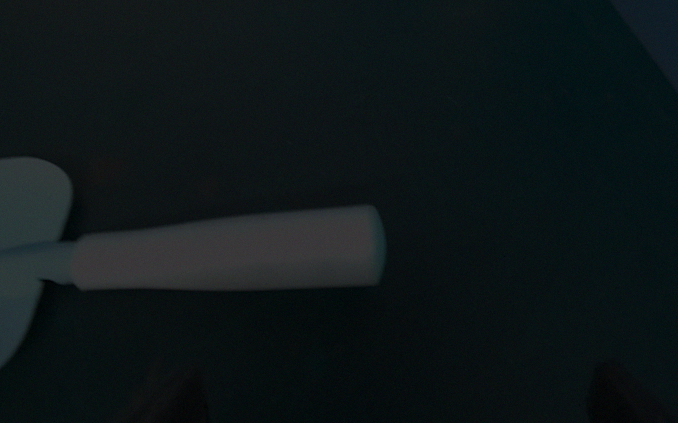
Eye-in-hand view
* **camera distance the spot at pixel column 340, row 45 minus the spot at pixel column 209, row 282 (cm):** 6.9
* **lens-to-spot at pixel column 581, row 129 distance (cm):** 22.3
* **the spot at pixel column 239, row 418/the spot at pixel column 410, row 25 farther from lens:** spot at pixel column 410, row 25
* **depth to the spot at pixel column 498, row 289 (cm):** 18.6
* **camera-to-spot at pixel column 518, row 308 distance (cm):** 18.3
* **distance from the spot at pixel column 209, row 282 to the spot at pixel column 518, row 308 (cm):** 11.6
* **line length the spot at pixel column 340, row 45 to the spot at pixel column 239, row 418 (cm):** 16.3
